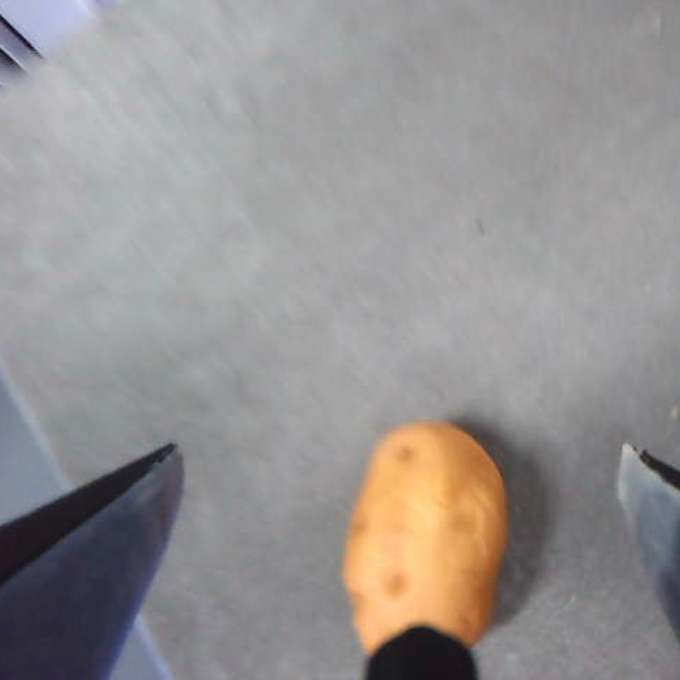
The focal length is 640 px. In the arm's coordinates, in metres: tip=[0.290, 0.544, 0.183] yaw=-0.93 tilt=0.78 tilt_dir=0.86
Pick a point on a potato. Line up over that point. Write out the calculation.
Potato: pixel (427, 536)
Where the gripper would land: (471, 518)
Error right in the image ≈ -0.015 m
Error up in the image ≈ -0.006 m
Image right, in the arm's axes = (cos(yaw), sin(yaw)) = (cos(-0.93), sin(-0.93)) = (0.598, -0.802)
Image up, in the arm's axes = (-sin(yaw), cos(yaw)) = (0.802, 0.598)
Move = error right · image right + error up · image up = -0.015 · (0.598, -0.802) + (-0.006) · (0.802, 0.598) = (-0.014, 0.008) m
New position = tip + move = (0.290, 0.544) + (-0.014, 0.008) = (0.276, 0.552) m
Length of the move = √((-0.014)² + 0.008²) = 0.016 m
Lined up before moving (within 0.02 m)? 0.016 < 0.02, so yes
